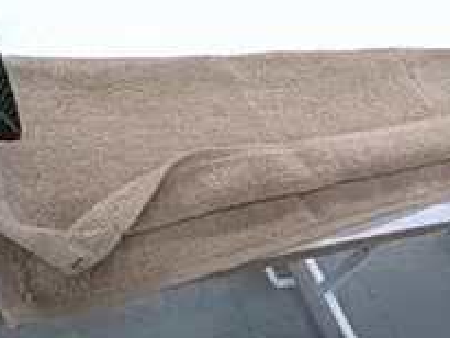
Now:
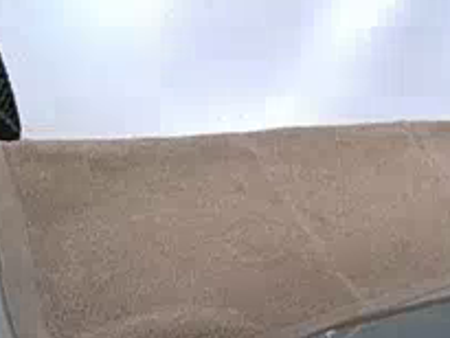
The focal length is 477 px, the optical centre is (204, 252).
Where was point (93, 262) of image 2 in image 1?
[62, 180]
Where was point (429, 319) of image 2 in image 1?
[418, 267]
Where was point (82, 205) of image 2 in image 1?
[51, 123]
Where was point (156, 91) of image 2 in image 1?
[132, 10]
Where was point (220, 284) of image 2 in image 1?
[196, 204]
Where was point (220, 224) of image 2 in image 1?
[197, 146]
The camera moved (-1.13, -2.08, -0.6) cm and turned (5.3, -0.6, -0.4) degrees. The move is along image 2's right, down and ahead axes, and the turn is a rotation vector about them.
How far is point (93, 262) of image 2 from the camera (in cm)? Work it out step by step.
Match in image 1: (62, 180)
Lens distortion: small
Corrected for the turn = (62, 180) rotated by (-5.3, 0.6, 0.4) degrees = (69, 224)
Disparity in y = 224 - 262 = -38 px
Pixels from centre = 224 - 252 = -28 px
Depth = (focal length × move down - pixels from centre × move ahead) / disparity = (477 × (-2.08) - (-28) × (-0.6)) / (-38) = (-992.16 - 16.8) / (-38) = -1008.96 / (-38) = 26.6 cm
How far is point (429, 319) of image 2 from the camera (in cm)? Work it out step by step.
Match in image 1: (418, 267)
Lens distortion: small
Corrected for the turn = (418, 267) rotated by (-5.3, 0.6, 0.4) degrees = (425, 313)
Disparity in y = 313 - 319 = -6 px, too small to triangulate
Depth by eye ≈ 152.7 cm
